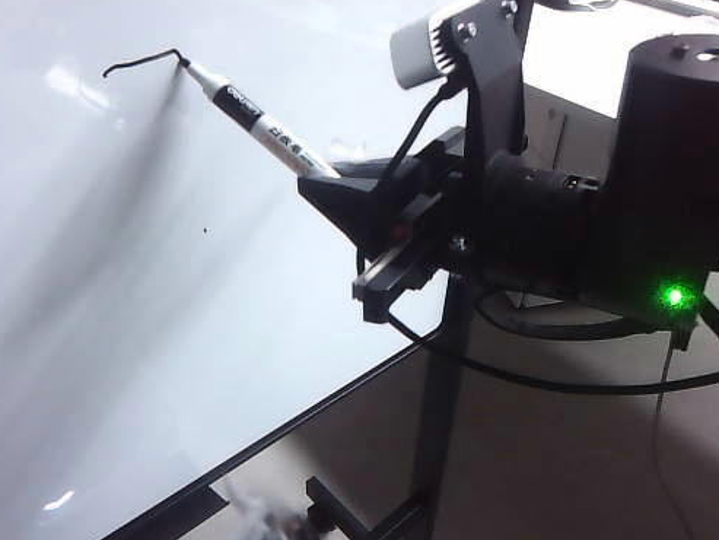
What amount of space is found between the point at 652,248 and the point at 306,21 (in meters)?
0.273

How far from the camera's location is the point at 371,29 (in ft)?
1.525

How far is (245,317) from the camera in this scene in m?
0.513

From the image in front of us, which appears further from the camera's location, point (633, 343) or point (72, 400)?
point (633, 343)

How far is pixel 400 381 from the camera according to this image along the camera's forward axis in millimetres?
1629

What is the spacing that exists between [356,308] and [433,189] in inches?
12.34

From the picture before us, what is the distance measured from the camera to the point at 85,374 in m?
0.430

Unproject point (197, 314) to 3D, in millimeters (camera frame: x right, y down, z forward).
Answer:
(-117, 32, 476)

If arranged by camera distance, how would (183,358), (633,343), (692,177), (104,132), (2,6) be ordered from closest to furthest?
(692,177) < (2,6) < (104,132) < (183,358) < (633,343)

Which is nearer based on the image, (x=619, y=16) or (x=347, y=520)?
(x=347, y=520)

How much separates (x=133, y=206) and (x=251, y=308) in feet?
0.472

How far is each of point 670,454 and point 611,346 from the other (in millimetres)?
349

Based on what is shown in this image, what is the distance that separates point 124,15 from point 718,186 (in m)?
0.288

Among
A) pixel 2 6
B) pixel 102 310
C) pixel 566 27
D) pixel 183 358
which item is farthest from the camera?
pixel 566 27

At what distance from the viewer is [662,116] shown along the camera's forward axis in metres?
0.221

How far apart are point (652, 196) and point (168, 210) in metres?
0.288

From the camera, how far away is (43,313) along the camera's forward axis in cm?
38.8

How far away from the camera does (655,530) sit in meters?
1.307

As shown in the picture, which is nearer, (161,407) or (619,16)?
(161,407)

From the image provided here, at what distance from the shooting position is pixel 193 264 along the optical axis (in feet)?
1.479

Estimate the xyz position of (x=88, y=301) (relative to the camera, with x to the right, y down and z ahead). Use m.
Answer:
(-0.168, 0.019, 0.406)

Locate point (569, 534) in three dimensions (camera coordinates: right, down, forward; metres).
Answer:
(0.405, 0.512, 1.291)

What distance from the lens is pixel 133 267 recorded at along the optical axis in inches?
16.45
